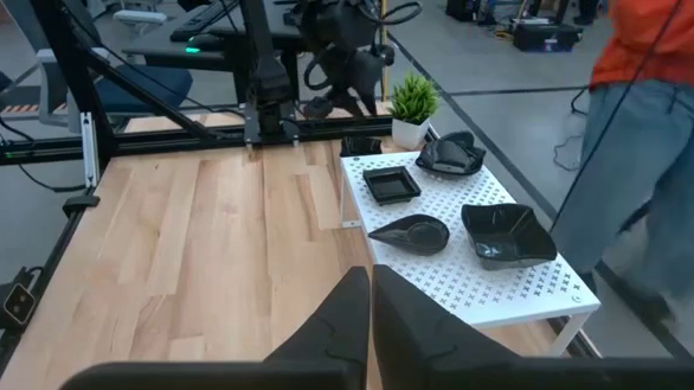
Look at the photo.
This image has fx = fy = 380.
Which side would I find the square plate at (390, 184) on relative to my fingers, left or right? right
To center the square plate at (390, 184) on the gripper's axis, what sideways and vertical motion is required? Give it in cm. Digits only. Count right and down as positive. [6.6, 9.2]
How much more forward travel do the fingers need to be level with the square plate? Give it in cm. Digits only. 42.2
